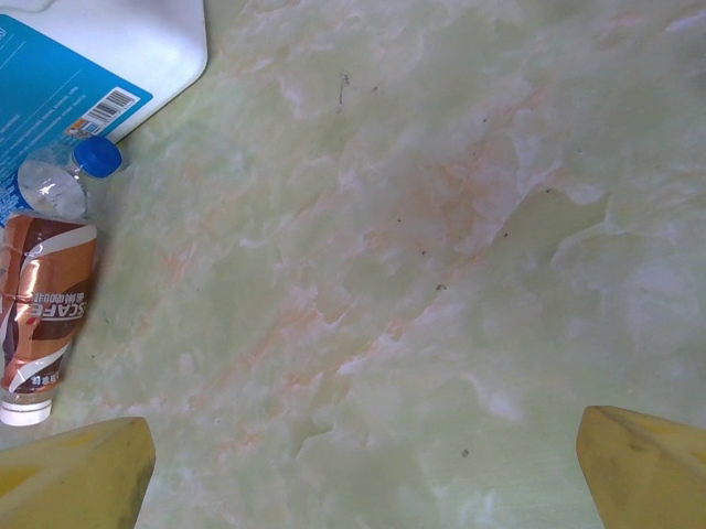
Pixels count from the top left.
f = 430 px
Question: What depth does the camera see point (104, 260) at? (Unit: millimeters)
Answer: 354 millimeters

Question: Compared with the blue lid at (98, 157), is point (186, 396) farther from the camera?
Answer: No

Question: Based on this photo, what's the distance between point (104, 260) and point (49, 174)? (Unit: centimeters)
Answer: 8.2 centimeters

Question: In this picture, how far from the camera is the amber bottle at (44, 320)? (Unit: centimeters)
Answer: 31.2 centimeters

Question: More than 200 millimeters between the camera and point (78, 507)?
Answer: No

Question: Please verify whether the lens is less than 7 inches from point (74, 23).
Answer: No

